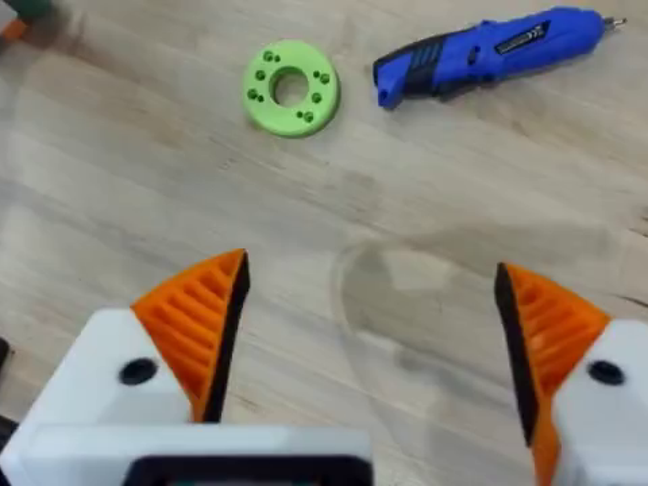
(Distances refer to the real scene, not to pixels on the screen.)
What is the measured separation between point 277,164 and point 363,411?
0.253 m

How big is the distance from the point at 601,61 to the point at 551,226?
16.1 centimetres

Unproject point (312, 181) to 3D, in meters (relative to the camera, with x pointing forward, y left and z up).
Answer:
(0.480, 0.011, 0.060)

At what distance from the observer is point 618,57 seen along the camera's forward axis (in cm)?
43.7

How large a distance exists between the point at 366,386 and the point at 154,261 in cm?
24.2

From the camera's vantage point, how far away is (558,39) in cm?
40.3

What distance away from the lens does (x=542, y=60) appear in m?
0.414

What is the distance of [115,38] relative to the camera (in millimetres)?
507

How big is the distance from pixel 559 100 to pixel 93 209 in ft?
1.526

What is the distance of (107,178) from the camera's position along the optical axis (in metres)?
0.510

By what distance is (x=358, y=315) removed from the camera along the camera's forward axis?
47.5 centimetres

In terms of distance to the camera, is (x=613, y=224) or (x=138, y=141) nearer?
(x=613, y=224)

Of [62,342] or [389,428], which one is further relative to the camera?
[62,342]

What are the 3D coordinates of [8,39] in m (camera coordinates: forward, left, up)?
(0.523, 0.317, 0.206)

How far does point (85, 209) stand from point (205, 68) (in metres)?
0.186

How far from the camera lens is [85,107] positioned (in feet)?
1.679

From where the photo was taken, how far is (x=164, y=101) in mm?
500

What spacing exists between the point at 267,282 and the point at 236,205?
0.081m

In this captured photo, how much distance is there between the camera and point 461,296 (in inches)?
18.15

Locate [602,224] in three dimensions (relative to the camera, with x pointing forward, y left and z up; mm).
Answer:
(441, -259, 17)

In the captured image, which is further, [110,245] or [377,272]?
[110,245]
